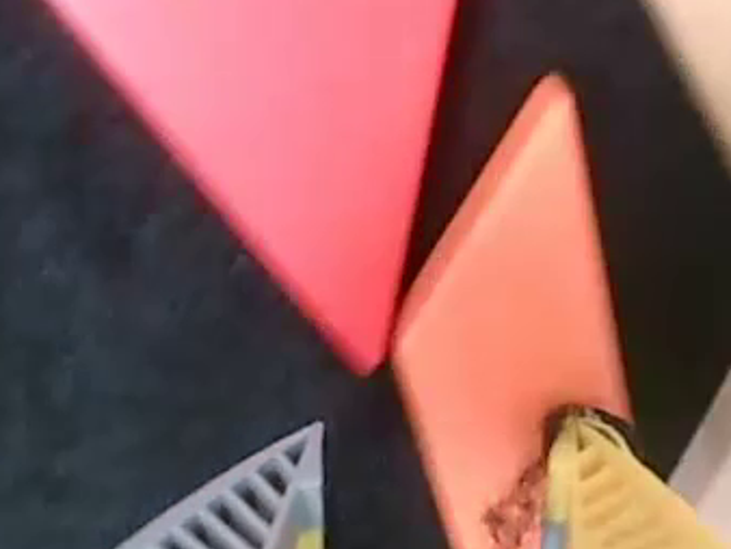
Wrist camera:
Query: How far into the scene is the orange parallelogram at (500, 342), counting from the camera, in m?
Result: Estimated at 0.118 meters.
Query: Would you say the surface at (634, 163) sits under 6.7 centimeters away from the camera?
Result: no
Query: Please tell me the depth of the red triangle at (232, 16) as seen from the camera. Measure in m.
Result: Roughly 0.099 meters from the viewpoint.
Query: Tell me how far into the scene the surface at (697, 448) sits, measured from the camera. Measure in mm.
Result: Close to 126 millimeters.
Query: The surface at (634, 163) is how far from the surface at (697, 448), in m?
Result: About 0.042 meters.
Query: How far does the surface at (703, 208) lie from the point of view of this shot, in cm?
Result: The camera is 11.0 centimeters from the surface at (703, 208).
